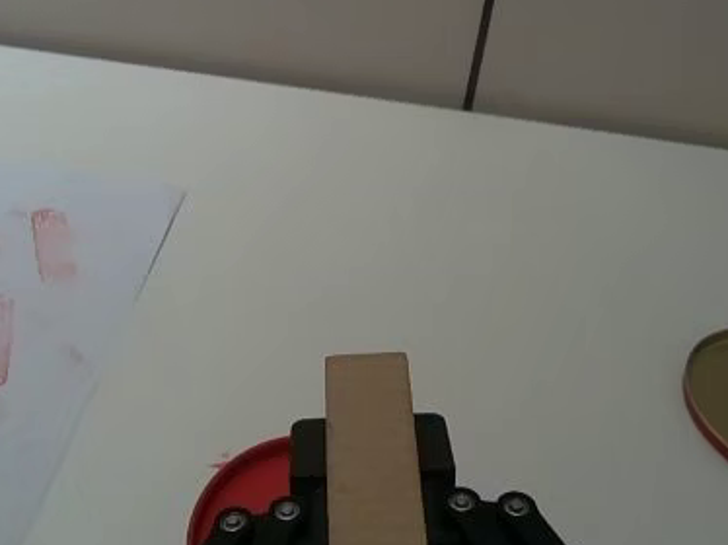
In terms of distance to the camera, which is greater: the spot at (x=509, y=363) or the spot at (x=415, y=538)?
The spot at (x=509, y=363)
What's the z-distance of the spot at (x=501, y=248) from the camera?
35.4 cm
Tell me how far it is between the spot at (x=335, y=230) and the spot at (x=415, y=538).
21.1 cm
